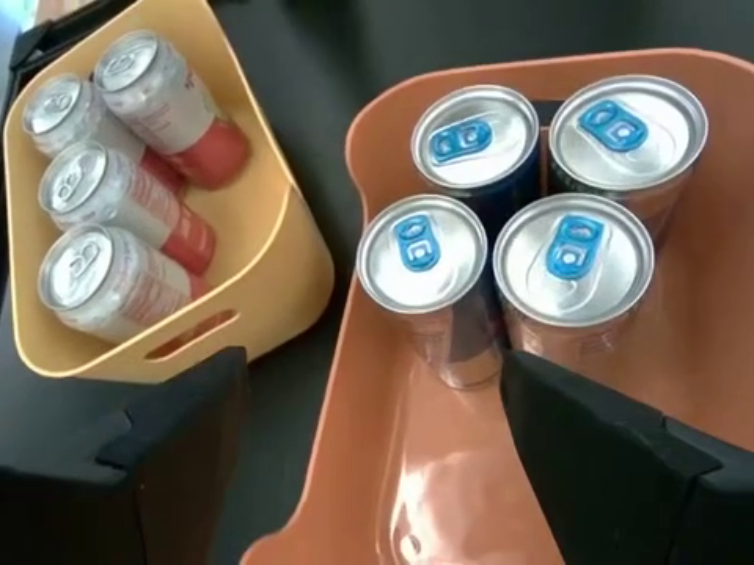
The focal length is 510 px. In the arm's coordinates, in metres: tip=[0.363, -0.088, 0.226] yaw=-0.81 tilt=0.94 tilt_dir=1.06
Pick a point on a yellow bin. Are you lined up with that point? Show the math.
Yellow bin: at (280, 267)
Going straight down, the gripper lands at: (492, 500)
Offset right in the image ~ -0.080 m
Offset up in the image ~ 0.108 m
Image right, in the arm's axes = (cos(yaw), sin(yaw)) = (cos(-0.81), sin(-0.81)) = (0.689, -0.724)
Image up, in the arm's axes = (-sin(yaw), cos(yaw)) = (0.724, 0.689)
Move = offset right * image right + offset up * image up = -0.080 * (0.689, -0.724) + 0.108 * (0.724, 0.689) = (0.023, 0.132) m
Target = tip + move = (0.363, -0.088) + (0.023, 0.132) = (0.386, 0.044) m
Length of the move = sqrt(0.023**2 + 0.132**2) = 0.134 m
Lined up (within 0.02 m)? 0.134 >= 0.02, so no
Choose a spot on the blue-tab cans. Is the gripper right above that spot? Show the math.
Blue-tab cans: at (561, 259)
Going straight down, the gripper lands at: (492, 500)
Offset right in the image ~ 0.049 m
Offset up in the image ~ 0.059 m
Image right, in the arm's axes = (cos(yaw), sin(yaw)) = (cos(-0.81), sin(-0.81)) = (0.689, -0.724)
Image up, in the arm's axes = (-sin(yaw), cos(yaw)) = (0.724, 0.689)
Move = offset right * image right + offset up * image up = 0.049 * (0.689, -0.724) + 0.059 * (0.724, 0.689) = (0.076, 0.005) m
Target = tip + move = (0.363, -0.088) + (0.076, 0.005) = (0.439, -0.083) m
Length of the move = sqrt(0.076**2 + 0.005**2) = 0.076 m
Lined up (within 0.02 m)? 0.076 >= 0.02, so no
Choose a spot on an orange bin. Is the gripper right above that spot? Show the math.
Orange bin: at (373, 410)
Going straight down, the gripper lands at: (492, 500)
Offset right in the image ~ -0.054 m
Offset up in the image ~ 0.047 m
Image right, in the arm's axes = (cos(yaw), sin(yaw)) = (cos(-0.81), sin(-0.81)) = (0.689, -0.724)
Image up, in the arm's axes = (-sin(yaw), cos(yaw)) = (0.724, 0.689)
Move = offset right * image right + offset up * image up = -0.054 * (0.689, -0.724) + 0.047 * (0.724, 0.689) = (-0.003, 0.071) m
Target = tip + move = (0.363, -0.088) + (-0.003, 0.071) = (0.360, -0.017) m
Length of the move = sqrt((-0.003)**2 + 0.071**2) = 0.071 m
Lined up (within 0.02 m)? 0.071 >= 0.02, so no
